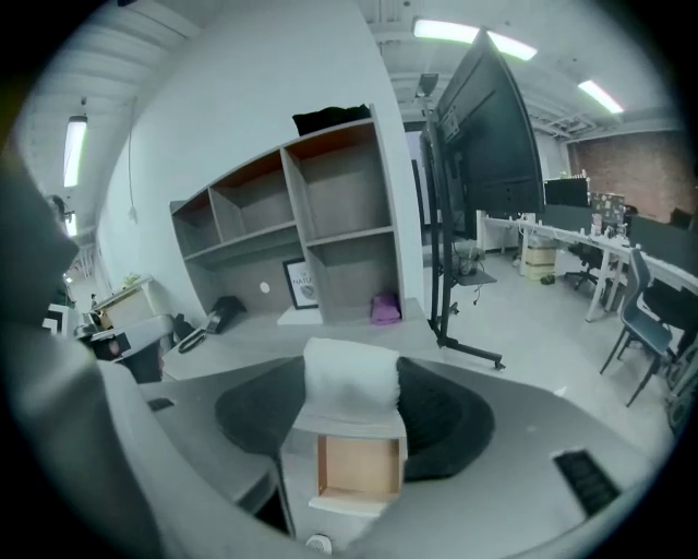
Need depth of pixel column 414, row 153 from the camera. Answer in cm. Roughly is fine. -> 274
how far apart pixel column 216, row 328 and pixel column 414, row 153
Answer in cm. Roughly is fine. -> 392
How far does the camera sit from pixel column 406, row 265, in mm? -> 545
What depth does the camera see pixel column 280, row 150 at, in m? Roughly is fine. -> 0.36
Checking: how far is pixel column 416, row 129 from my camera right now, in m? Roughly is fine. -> 2.43
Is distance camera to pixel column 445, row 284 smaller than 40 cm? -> No.
